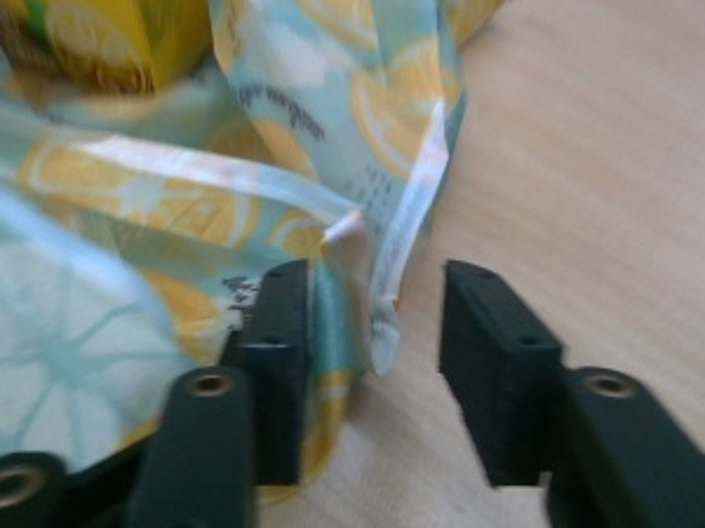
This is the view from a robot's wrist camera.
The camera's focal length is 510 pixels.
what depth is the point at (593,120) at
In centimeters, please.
It's roughly 19.9 cm from the lens.
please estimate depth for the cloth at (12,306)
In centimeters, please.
The camera is 9.2 cm from the cloth at (12,306).
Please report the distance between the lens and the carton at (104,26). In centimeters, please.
Its depth is about 15.3 cm.
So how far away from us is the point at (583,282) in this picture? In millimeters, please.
The camera is 160 mm from the point at (583,282).
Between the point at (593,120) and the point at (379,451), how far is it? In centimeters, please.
Straight line: 15.1 cm.
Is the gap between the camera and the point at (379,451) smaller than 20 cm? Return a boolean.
true
